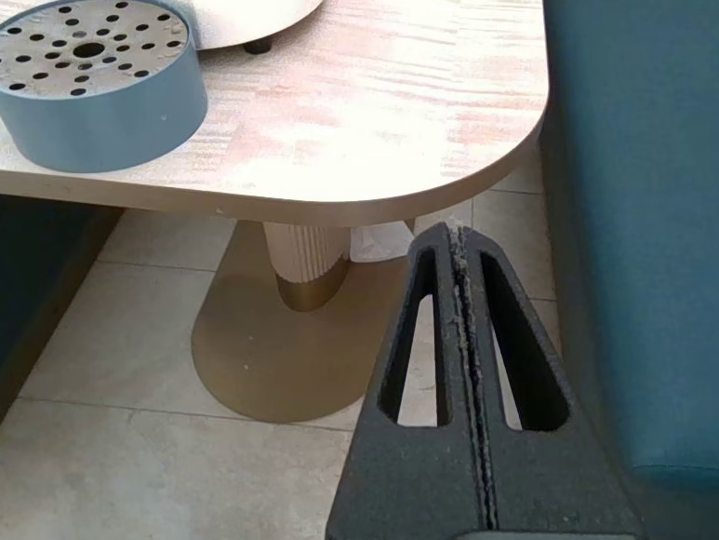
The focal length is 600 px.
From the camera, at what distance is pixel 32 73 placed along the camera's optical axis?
338mm

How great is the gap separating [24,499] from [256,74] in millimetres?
872

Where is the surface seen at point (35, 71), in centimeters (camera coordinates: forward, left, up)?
(33.9, 17.7, 10.9)

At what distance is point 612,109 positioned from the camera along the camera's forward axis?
891 mm

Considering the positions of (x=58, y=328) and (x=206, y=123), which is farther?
(x=58, y=328)

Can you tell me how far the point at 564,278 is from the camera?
3.008ft

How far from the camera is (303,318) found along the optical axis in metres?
1.19

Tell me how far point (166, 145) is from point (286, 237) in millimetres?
706

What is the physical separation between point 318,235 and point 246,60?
645 mm

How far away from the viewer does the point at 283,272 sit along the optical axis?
1154 mm

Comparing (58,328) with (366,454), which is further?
(58,328)

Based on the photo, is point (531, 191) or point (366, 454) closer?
point (366, 454)

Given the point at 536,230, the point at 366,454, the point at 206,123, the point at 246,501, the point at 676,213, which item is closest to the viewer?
the point at 366,454

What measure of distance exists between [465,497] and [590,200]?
2.626ft

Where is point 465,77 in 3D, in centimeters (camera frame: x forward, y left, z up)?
(40.9, -7.3, 13.2)

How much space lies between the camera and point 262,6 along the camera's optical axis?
0.42 meters

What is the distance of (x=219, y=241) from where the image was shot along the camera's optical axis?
1.32 metres

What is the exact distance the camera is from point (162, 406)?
106.9cm

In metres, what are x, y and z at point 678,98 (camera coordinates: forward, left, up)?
(0.899, -0.495, 0.267)

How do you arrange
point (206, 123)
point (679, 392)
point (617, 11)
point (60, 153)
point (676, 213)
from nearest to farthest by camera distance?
point (60, 153)
point (206, 123)
point (679, 392)
point (676, 213)
point (617, 11)

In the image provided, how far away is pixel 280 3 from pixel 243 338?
82.1 cm

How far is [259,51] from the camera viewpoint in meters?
0.45

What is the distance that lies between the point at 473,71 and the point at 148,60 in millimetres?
210
